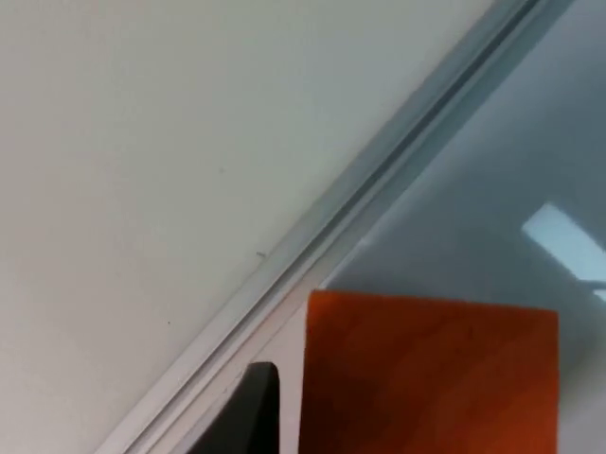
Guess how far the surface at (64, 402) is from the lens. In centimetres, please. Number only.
18.2
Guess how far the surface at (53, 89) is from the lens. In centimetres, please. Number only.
19.4
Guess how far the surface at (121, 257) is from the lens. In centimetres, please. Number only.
18.6
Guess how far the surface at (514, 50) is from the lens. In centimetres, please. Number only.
17.9
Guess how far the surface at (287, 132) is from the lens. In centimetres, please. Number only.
18.6
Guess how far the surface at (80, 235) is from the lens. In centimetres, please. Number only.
18.8
